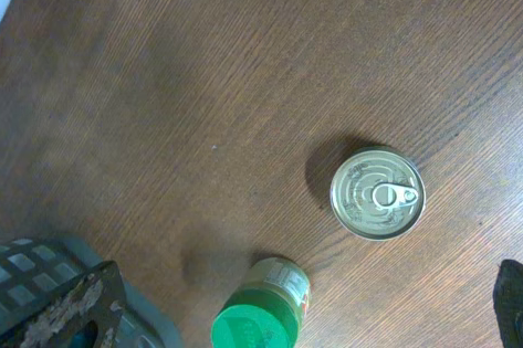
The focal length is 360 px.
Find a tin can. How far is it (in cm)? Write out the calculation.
Pixel: (377, 191)
Endpoints: (338, 168), (417, 220)
Size in the image = √((417 − 338)² + (220 − 168)²) = 95 px
Actual size ≈ 7.5 cm
Distance = focal length × actual size / size in the image = 360 × 7.5 / 95 = 28.4 cm
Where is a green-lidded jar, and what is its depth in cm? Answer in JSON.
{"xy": [262, 314], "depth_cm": 27.3}
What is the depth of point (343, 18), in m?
0.30
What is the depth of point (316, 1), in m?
0.31
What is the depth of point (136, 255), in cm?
38.8
